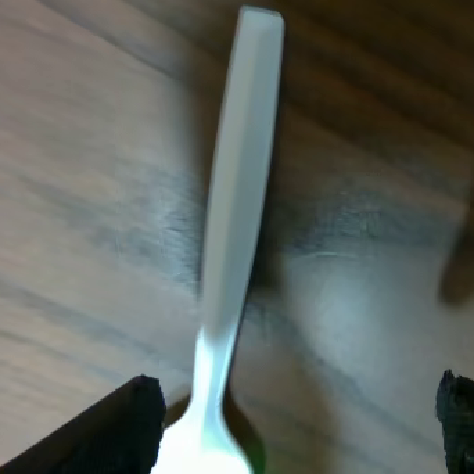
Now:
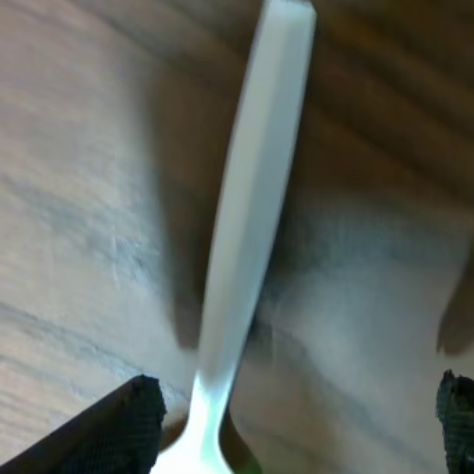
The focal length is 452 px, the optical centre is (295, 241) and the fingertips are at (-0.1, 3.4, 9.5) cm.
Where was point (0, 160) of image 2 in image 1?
[19, 162]
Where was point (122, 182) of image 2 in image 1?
[127, 178]
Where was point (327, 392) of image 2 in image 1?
[319, 369]
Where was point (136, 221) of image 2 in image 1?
[140, 213]
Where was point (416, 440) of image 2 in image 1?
[405, 412]
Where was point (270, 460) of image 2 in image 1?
[272, 432]
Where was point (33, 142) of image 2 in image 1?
[45, 145]
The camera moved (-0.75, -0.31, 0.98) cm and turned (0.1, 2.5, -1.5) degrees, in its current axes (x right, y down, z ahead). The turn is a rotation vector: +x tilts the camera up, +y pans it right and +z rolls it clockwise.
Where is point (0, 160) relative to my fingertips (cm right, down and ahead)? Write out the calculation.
Match in image 1: (19, 162)
Lens distortion: small
Without the rotation = (19, 162) rotated by (-0.1, -2.5, 1.5) degrees = (-6, 153)
Disparity in y = 153 - 160 = -7 px, too small to triangulate
Estimated depth ≈ 8.9 cm
Right of the camera = (x - centre x) × depth / focal length = (0 - 295) × 8.9 / 452 = -5.8 cm
Down from the camera = (y - centre y) × depth / focal length = (160 - 241) × 8.9 / 452 = -1.6 cm
From the fingertips = (right, down, depth) - fingertips = (-5.8, -1.6, 8.9) - (-0.1, 3.4, 9.5) = (-5.7, -5.0, -0.6) cm
Would closing now pinch that exact spot? no
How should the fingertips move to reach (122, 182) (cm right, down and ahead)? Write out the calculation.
Match in image 1: (127, 178)
Lens distortion: small
Without the rotation = (127, 178) rotated by (-0.1, -2.5, 1.5) degrees = (106, 173)
Disparity in x = 106 - 122 = -16 px
Pixels from centre = 106 - 295 = -189 px
Depth = (focal length × move right - pixels from centre × move ahead) / disparity = (452 × (-0.75) - (-189) × 0.98) / (-16) = (-339 - (-185.22)) / (-16) = -153.78 / (-16) = 9.6 cm
Right of the camera = (x - centre x) × depth / focal length = (122 - 295) × 9.6 / 452 = -3.7 cm
Down from the camera = (y - centre y) × depth / focal length = (182 - 241) × 9.6 / 452 = -1.3 cm
From the fingertips = (right, down, depth) - fingertips = (-3.7, -1.3, 9.6) - (-0.1, 3.4, 9.5) = (-3.6, -4.7, 0.1) cm
Would closing now pinch that exact spot? no
